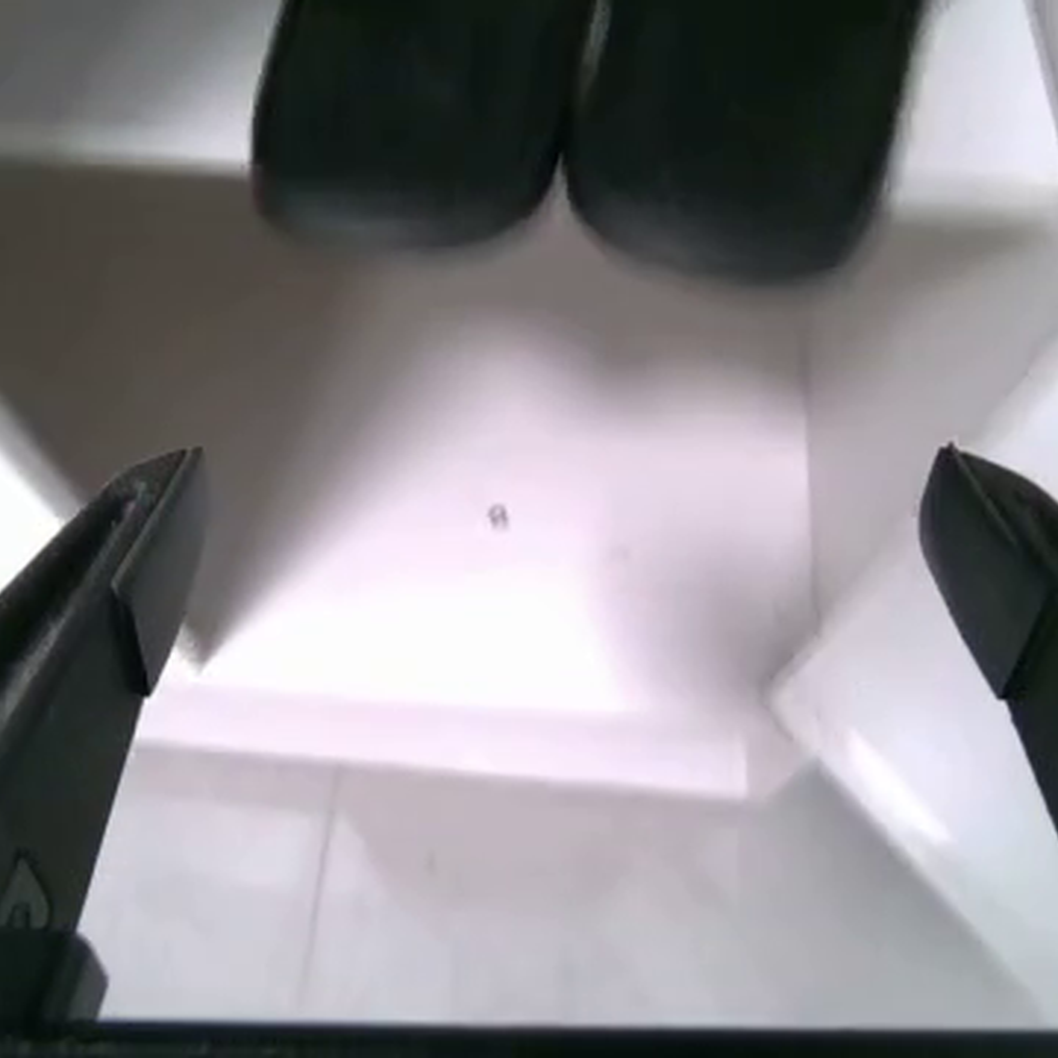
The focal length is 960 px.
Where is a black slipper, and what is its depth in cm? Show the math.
Pixel: (415, 86)
Endpoints: (254, 123), (562, 123)
Span in the image = 562 - 254 = 308 px
Real span ≈ 6.2 cm
Distance from the camera = focal length × real span / span in the image = 960 × 6.2 / 308 = 19.3 cm
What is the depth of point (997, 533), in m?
0.11
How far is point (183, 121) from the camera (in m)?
0.20
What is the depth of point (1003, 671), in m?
0.11
